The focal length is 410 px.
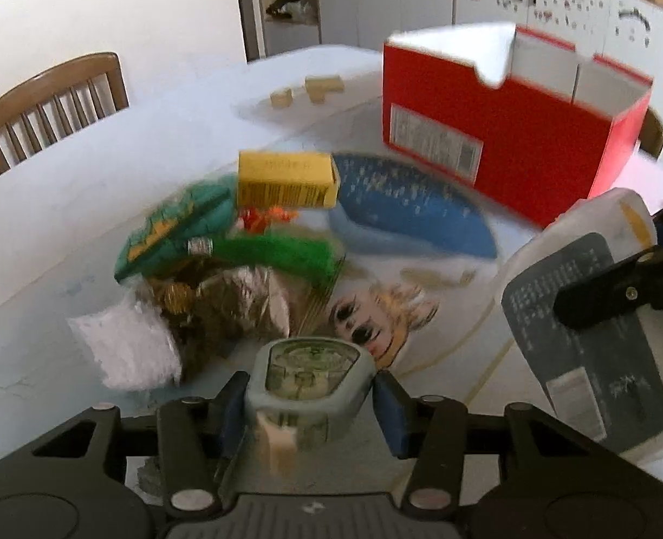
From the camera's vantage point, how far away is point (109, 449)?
71mm

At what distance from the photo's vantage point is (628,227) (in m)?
0.123

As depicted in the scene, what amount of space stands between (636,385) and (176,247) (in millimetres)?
222

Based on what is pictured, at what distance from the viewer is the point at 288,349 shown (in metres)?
0.152

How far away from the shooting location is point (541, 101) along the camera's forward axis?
0.242 m

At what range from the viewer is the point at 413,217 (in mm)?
312

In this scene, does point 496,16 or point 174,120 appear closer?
point 174,120

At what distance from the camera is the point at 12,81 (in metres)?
0.780

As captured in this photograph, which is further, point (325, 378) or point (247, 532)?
point (325, 378)

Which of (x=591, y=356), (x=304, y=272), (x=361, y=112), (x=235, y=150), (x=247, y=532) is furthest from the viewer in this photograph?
(x=361, y=112)

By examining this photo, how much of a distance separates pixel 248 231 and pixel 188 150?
7.35 inches

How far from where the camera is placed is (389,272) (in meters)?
0.272

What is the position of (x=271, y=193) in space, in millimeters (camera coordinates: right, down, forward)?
(-45, -57, 297)

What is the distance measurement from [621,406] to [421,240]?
194 mm

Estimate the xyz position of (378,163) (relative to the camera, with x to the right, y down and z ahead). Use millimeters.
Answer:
(45, -100, 373)

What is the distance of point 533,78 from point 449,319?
43.3 centimetres

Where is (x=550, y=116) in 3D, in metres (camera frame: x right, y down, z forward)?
(0.156, -0.109, 0.243)

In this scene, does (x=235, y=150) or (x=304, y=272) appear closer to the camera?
(x=304, y=272)

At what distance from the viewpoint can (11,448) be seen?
17.4 cm

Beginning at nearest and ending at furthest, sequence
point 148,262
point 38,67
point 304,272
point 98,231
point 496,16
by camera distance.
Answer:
point 148,262
point 304,272
point 98,231
point 38,67
point 496,16

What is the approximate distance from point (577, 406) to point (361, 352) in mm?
92

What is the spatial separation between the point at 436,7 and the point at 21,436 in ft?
7.856

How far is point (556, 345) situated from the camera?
142 millimetres
